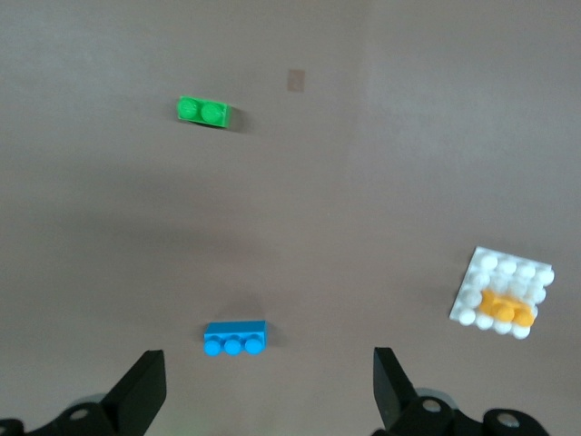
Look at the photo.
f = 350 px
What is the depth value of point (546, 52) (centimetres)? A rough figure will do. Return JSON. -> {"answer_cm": 49}
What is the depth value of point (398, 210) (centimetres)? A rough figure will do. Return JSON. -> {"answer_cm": 54}
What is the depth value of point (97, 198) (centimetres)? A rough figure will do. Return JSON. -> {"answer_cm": 54}
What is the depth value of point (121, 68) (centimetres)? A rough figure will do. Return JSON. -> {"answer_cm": 50}
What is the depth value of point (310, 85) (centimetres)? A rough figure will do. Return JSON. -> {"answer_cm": 50}
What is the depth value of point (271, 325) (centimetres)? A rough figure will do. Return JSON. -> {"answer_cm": 59}
